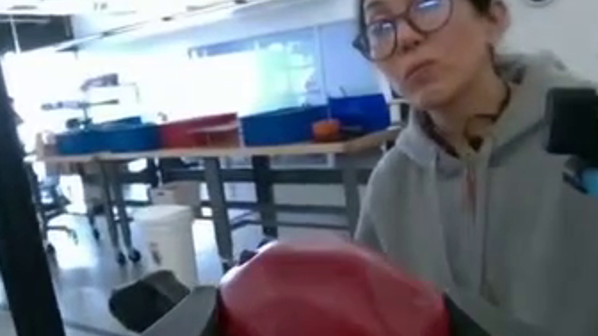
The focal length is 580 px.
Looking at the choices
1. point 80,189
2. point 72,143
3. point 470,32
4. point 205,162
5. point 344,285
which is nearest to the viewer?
point 344,285

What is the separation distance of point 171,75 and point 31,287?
506.2cm

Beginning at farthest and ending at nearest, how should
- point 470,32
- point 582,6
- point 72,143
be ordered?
point 72,143, point 582,6, point 470,32

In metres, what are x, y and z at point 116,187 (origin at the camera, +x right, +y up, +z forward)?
(-1.592, -0.173, 4.969)

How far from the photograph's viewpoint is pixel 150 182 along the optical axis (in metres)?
4.973

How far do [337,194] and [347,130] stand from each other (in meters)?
0.783

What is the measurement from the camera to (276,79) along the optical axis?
17.315 feet

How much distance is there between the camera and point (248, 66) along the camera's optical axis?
17.387 ft

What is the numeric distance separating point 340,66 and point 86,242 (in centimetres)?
280.5

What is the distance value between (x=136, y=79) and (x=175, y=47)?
47.0 centimetres

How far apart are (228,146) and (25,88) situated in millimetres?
2362

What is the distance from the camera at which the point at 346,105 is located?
3.608 metres

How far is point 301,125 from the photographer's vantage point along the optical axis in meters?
3.694

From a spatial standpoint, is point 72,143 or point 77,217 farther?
point 77,217

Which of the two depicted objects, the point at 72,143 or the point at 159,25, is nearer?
the point at 72,143

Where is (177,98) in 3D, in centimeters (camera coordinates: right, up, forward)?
(-114.2, 64.1, 539.5)

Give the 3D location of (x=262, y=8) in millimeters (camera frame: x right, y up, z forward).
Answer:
(-342, 1459, 5381)

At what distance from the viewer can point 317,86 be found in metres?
5.271

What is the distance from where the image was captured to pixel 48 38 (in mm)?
5257

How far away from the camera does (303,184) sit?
4324mm

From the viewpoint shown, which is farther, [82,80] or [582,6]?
[82,80]

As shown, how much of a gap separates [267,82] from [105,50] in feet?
5.031

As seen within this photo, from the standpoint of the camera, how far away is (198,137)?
4.208m
